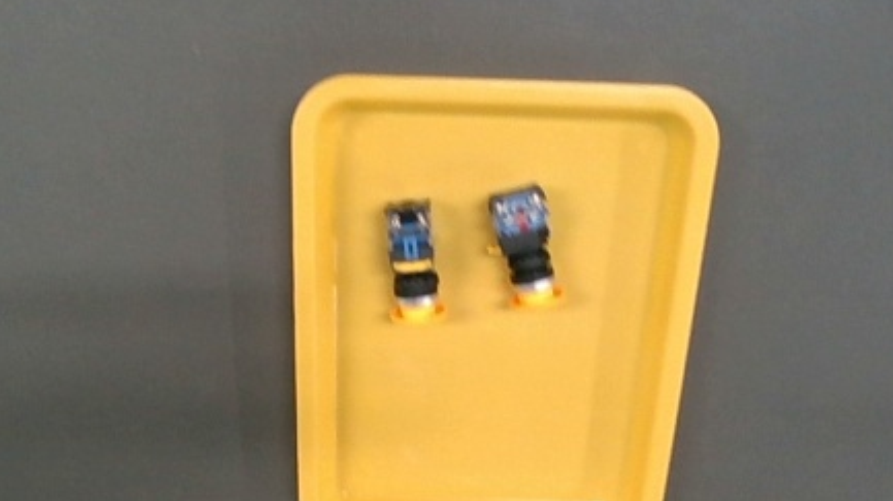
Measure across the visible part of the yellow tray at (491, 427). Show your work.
Physical size ≈ 26.5 cm
Edge pixels: (296, 308), (689, 321)
Apparent size = √((689 − 296)² + (321 − 308)²) = 393 px
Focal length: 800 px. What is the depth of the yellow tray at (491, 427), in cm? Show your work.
Distance from the camera = focal length × physical size ÷ apparent size = 800 × 26.5 ÷ 393 = 53.9 cm
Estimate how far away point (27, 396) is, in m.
0.601
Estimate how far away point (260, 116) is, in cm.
52.5
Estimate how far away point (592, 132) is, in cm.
51.9
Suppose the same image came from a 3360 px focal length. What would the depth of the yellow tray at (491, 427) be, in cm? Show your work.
Distance from the camera = focal length × physical size ÷ apparent size = 3360 × 26.5 ÷ 393 = 226.6 cm
